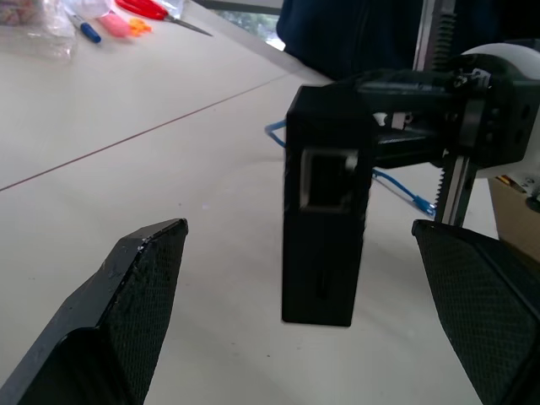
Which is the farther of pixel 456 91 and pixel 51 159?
pixel 51 159

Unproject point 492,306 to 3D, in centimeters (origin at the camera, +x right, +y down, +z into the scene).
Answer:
(4.4, 2.0, 6.5)

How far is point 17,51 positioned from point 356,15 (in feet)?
1.464

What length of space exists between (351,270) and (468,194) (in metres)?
0.082

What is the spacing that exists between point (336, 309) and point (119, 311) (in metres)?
0.061

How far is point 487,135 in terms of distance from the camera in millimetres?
127

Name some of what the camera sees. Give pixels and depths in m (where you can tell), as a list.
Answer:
- cable [397, 187]
- box [324, 212]: 0.088 m

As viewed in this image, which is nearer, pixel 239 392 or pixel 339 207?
pixel 339 207

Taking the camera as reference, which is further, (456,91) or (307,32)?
(307,32)

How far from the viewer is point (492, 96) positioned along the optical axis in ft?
0.399

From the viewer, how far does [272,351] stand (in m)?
0.183

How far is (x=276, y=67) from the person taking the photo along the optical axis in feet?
1.799

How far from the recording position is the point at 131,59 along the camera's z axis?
38.4 centimetres

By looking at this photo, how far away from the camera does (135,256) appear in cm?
6.9

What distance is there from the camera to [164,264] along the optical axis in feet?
0.264

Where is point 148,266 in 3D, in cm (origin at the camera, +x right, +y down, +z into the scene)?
(-2.6, 1.3, 7.1)

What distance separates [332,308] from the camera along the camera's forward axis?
0.097 meters
